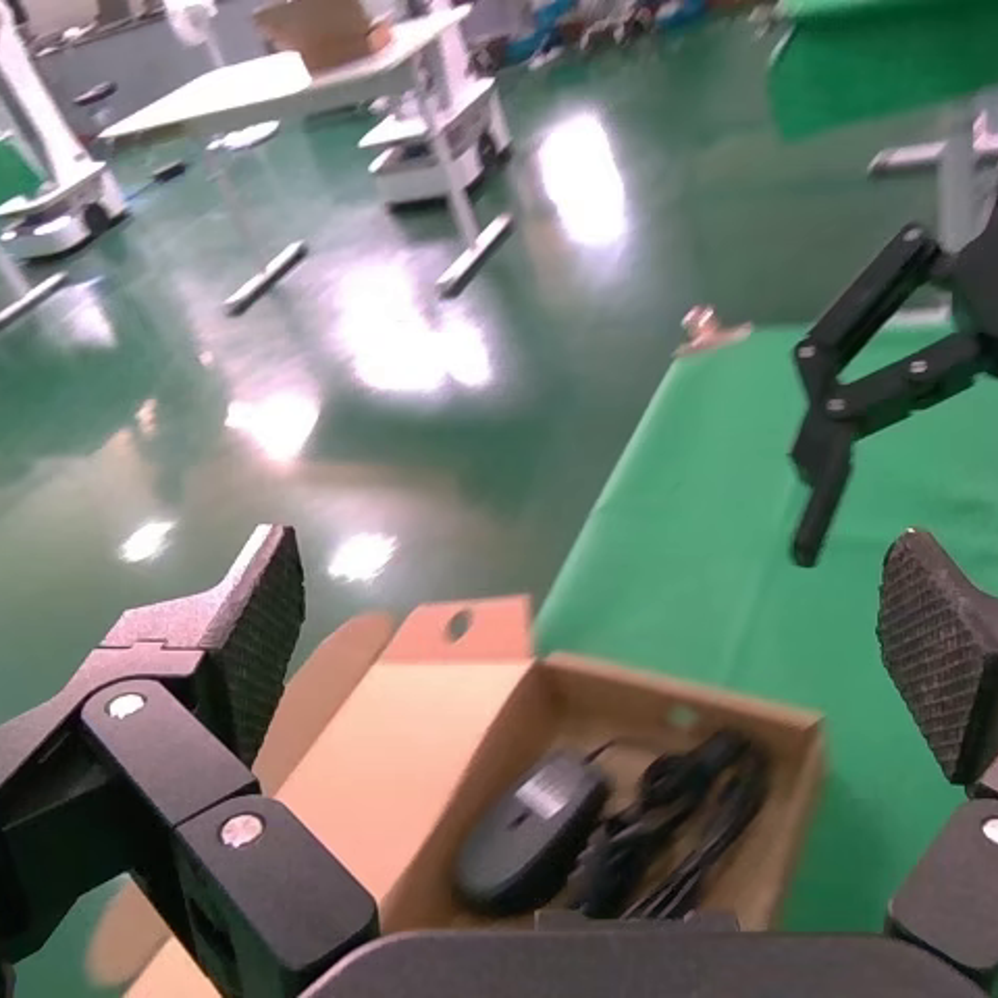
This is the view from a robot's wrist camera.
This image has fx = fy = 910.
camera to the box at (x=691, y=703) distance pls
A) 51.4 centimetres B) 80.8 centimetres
A
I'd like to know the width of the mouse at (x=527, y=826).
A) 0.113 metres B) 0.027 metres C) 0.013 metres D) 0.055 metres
D
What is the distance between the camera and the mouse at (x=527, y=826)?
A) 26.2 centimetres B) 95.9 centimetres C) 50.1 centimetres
C
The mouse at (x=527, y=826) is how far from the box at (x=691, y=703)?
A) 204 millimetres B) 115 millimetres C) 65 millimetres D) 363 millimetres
B
